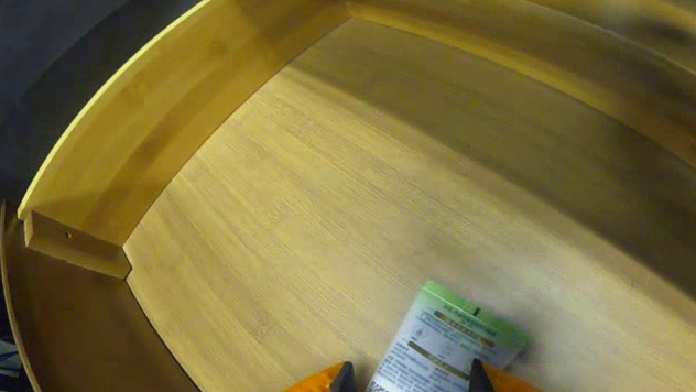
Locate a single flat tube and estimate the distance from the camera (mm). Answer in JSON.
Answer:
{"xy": [420, 373], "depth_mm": 133}

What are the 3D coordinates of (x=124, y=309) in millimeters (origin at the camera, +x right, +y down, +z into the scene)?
(-149, 77, 190)

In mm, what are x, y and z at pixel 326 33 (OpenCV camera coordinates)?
(-24, -153, 270)

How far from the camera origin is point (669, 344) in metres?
0.099

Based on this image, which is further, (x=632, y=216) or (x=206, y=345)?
(x=206, y=345)

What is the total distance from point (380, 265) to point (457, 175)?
64mm

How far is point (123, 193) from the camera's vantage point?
0.732 feet

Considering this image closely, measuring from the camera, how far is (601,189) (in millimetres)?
143

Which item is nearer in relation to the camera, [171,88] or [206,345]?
[206,345]

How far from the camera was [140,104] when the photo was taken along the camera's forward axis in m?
0.200

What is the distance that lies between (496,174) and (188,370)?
21.3 cm

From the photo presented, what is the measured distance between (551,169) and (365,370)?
0.143 metres

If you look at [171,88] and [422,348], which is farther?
[171,88]

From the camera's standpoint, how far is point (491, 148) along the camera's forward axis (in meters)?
0.173

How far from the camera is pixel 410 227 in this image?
16.9 centimetres

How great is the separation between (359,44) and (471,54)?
3.32 inches

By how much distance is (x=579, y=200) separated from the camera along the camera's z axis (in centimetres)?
14.5

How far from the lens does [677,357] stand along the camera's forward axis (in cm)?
9.4
